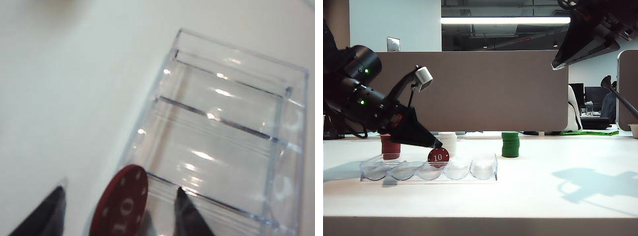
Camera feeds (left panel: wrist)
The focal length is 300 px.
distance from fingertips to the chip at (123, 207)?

Approximately 2.4cm.

